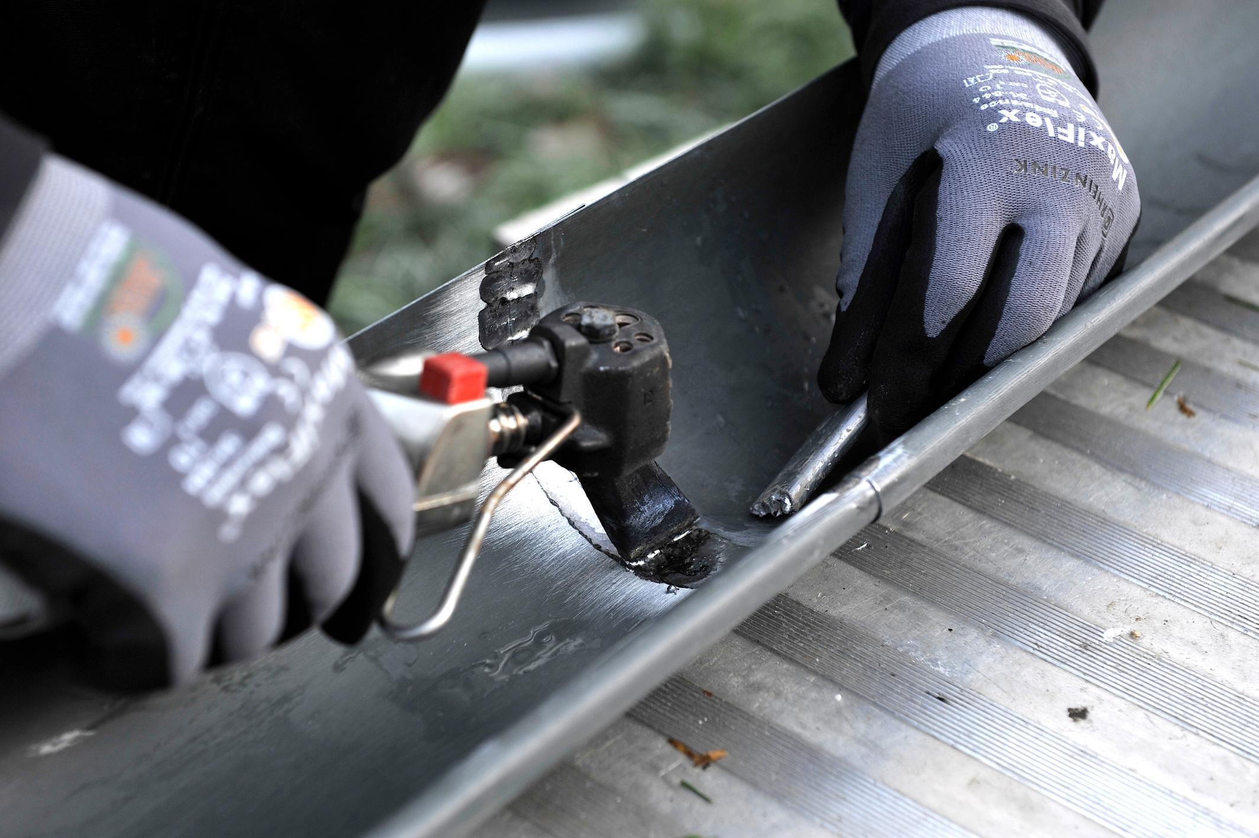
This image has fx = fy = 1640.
Width across the gray work glove at pixel 969,210, please. Use cm. Return JSON. -> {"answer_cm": 9.6}
Give me the range from the camera to the gray work glove at pixel 969,210. Use cm. Return JSON. -> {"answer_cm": 52.9}
